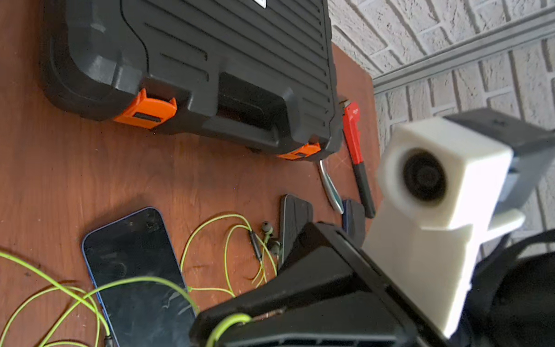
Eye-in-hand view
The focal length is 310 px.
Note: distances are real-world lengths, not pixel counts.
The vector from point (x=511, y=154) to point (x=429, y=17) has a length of sixty-six centimetres.
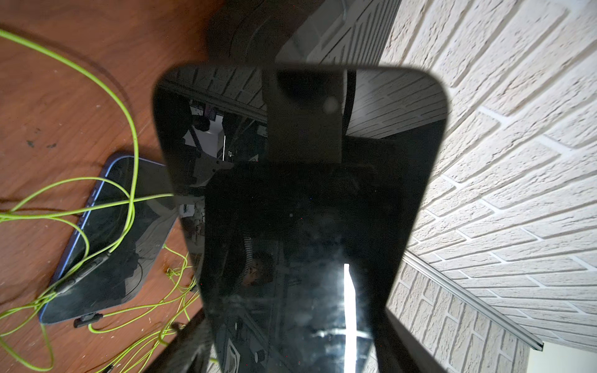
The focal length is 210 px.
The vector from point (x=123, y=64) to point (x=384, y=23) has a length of thirty centimetres.
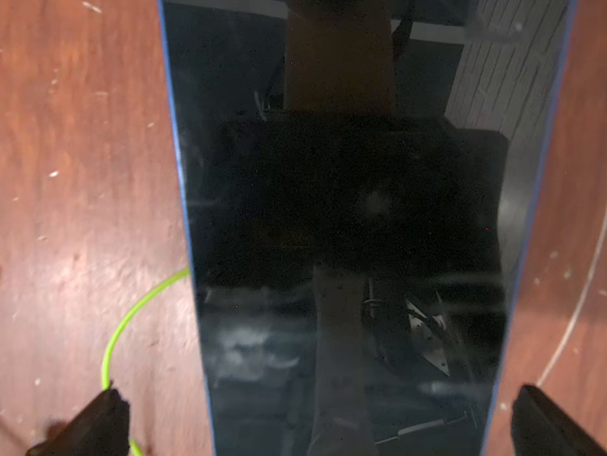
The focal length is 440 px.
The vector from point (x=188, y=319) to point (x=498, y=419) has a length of nine centimetres.
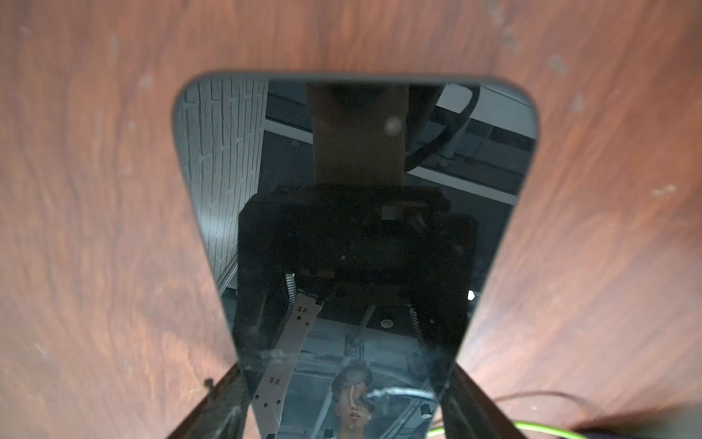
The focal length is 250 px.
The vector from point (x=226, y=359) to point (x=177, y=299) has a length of three centimetres.
